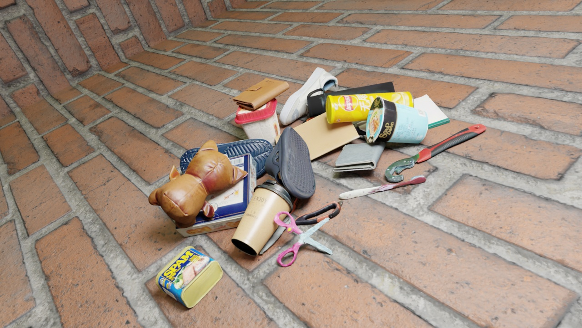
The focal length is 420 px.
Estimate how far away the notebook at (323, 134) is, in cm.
110.1
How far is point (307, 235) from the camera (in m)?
0.797
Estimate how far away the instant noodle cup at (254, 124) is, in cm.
119.3
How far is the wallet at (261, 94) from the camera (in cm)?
117.1
